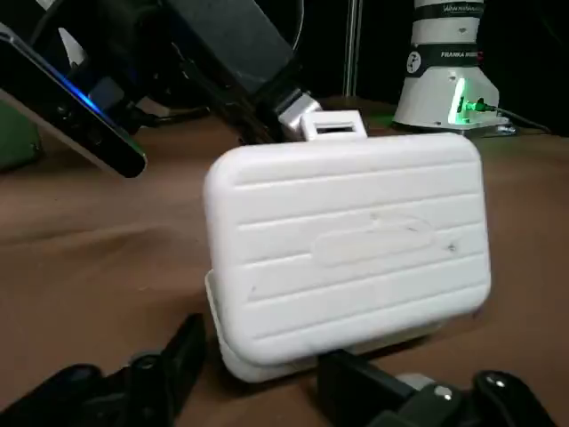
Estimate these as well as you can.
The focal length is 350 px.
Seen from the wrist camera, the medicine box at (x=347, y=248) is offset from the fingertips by 2.8 centimeters to the right.
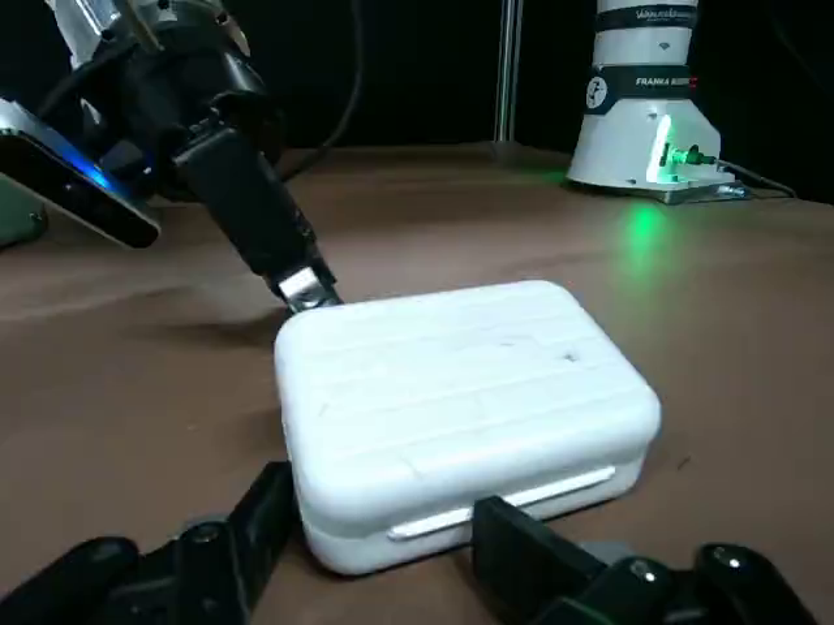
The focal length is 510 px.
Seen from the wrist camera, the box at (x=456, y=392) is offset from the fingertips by 1.9 centimeters to the right.
